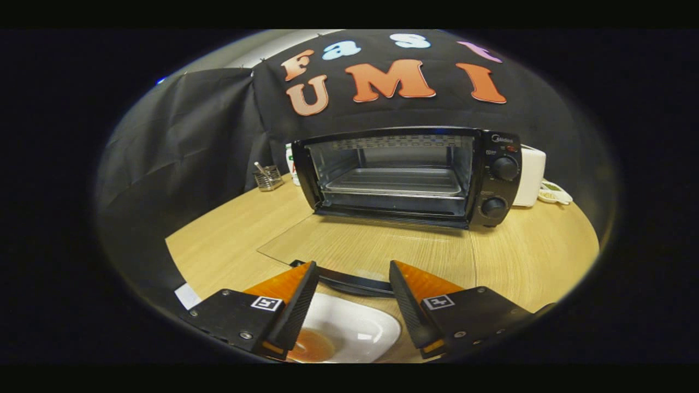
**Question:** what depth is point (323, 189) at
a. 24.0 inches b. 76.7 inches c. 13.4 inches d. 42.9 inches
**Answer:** c. 13.4 inches

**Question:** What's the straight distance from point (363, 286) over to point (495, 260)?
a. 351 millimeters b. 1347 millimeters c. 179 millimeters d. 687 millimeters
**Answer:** c. 179 millimeters

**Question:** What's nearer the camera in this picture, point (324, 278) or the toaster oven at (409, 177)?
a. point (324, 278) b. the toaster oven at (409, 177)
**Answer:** a. point (324, 278)

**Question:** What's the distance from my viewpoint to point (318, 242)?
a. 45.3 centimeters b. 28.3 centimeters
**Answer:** b. 28.3 centimeters

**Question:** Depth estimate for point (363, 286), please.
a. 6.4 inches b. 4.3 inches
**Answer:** a. 6.4 inches

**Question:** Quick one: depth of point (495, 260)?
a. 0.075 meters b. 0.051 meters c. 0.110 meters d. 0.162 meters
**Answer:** d. 0.162 meters

